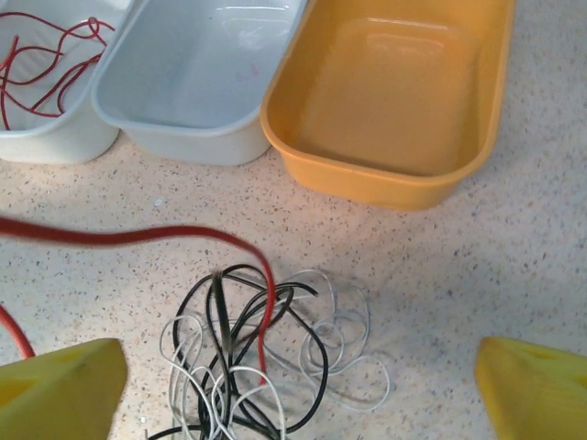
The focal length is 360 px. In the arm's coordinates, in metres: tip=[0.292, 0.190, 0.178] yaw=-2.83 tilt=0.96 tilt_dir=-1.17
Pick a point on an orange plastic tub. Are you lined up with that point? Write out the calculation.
Orange plastic tub: pixel (382, 105)
Going straight down, the gripper lands at: (329, 392)
Offset right in the image ≈ 0.060 m
Offset up in the image ≈ 0.240 m
Image right, in the arm's axes = (cos(yaw), sin(yaw)) = (cos(-2.83), sin(-2.83)) = (-0.952, -0.307)
Image up, in the arm's axes = (-sin(yaw), cos(yaw)) = (0.307, -0.952)
Move = offset right * image right + offset up * image up = 0.060 * (-0.952, -0.307) + 0.240 * (0.307, -0.952) = (0.017, -0.247) m
Goal = tip + move = (0.292, 0.190) + (0.017, -0.247) = (0.309, -0.057) m
Distance to move = sqrt(0.017^2 + (-0.247)^2) = 0.248 m
Lined up (within 0.02 m)? 0.248 >= 0.02, so no
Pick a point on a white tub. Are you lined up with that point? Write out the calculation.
White tub: pixel (182, 82)
Going straight down, the gripper lands at: (329, 392)
Offset right in the image ≈ -0.143 m
Offset up in the image ≈ 0.301 m
Image right, in the arm's axes = (cos(yaw), sin(yaw)) = (cos(-2.83), sin(-2.83)) = (-0.952, -0.307)
Image up, in the arm's axes = (-sin(yaw), cos(yaw)) = (0.307, -0.952)
Move = offset right * image right + offset up * image up = -0.143 * (-0.952, -0.307) + 0.301 * (0.307, -0.952) = (0.229, -0.243) m
Goal = tip + move = (0.292, 0.190) + (0.229, -0.243) = (0.521, -0.053) m
Distance to move = sqrt(0.229^2 + (-0.243)^2) = 0.334 m
Lined up (within 0.02 m)? 0.334 >= 0.02, so no
